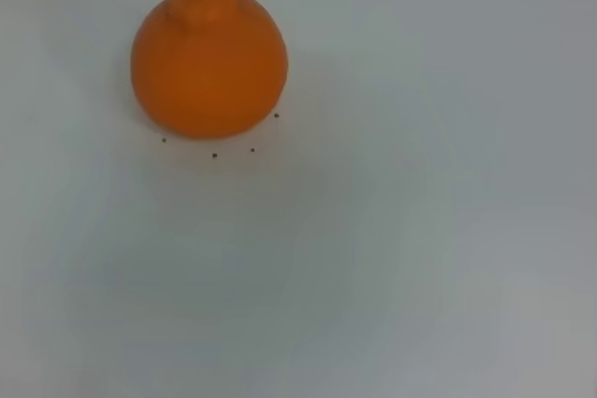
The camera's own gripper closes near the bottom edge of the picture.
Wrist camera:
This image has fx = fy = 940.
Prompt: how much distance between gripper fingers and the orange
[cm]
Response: roughly 31.4 centimetres

